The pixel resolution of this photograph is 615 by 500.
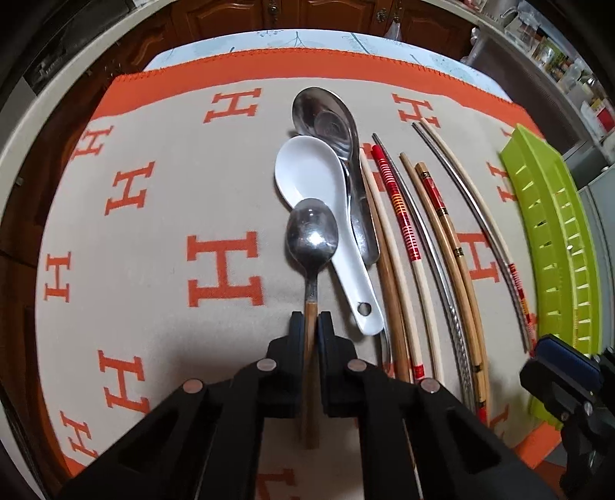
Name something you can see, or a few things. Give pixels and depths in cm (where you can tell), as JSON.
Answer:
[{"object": "green tray", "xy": [557, 246]}, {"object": "white ceramic spoon", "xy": [319, 192], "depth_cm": 13.7}, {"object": "large metal spoon", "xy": [327, 119], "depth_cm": 13.6}, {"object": "small metal spoon", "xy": [312, 235], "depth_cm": 12.5}]

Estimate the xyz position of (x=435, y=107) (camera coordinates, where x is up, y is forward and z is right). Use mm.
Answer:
(165, 186, 139)

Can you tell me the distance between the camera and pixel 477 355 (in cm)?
11.8

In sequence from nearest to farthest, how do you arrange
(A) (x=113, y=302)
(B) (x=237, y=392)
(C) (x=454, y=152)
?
1. (B) (x=237, y=392)
2. (A) (x=113, y=302)
3. (C) (x=454, y=152)

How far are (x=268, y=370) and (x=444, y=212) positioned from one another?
5.85 inches

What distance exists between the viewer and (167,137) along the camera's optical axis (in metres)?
0.159

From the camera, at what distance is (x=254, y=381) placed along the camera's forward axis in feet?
0.231

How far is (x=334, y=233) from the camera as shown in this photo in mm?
129

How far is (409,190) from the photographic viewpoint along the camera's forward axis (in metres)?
0.153

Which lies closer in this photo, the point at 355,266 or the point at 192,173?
the point at 355,266

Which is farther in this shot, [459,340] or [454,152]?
[454,152]

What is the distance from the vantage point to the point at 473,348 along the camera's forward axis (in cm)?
12.0

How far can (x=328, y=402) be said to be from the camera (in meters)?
0.068

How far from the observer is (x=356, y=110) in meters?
0.173

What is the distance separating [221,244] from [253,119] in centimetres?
11.0

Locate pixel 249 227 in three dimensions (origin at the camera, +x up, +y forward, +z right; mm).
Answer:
(21, 140, -34)

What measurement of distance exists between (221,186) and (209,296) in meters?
0.073
